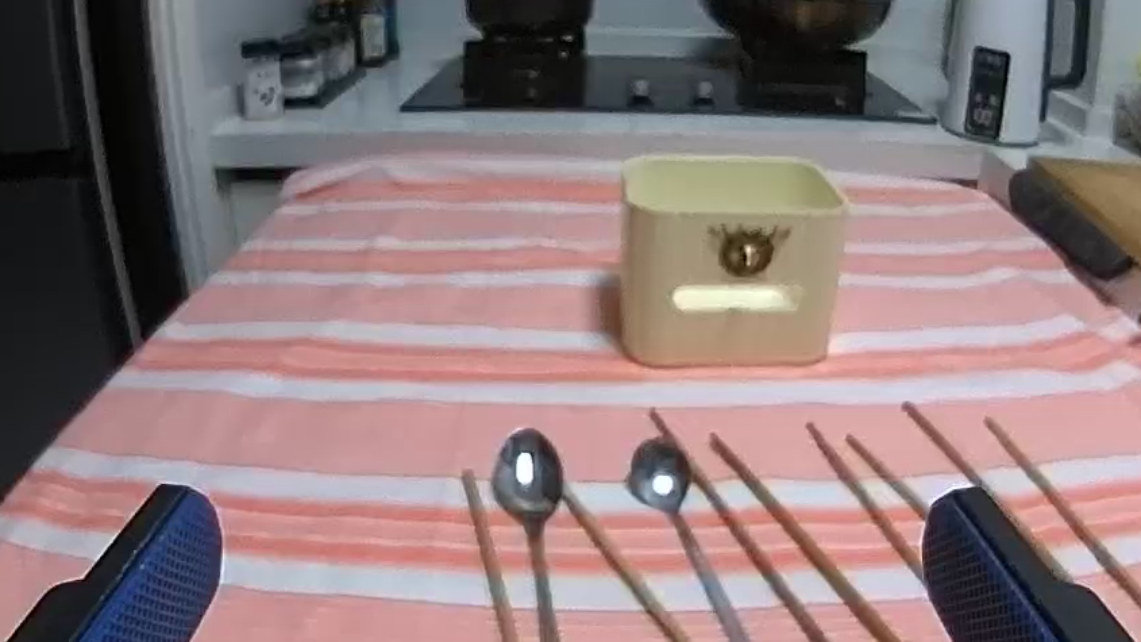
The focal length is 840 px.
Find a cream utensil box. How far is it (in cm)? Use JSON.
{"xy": [729, 248], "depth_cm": 58.4}
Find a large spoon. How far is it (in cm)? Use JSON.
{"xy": [527, 468], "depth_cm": 48.2}
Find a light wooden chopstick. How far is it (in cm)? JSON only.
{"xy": [505, 621], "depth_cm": 39.1}
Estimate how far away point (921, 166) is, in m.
1.024
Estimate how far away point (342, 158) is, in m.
1.054
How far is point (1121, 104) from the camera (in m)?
1.043
